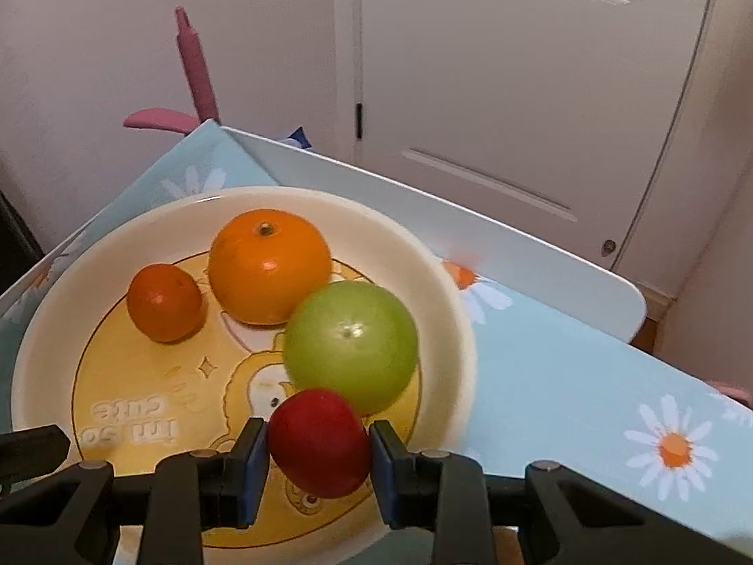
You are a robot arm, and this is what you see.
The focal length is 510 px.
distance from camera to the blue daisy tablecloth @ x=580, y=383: 22 centimetres
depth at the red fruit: 13 centimetres
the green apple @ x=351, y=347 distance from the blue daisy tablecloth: 12 centimetres
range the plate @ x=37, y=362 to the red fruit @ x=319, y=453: 15 centimetres
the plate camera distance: 21 centimetres
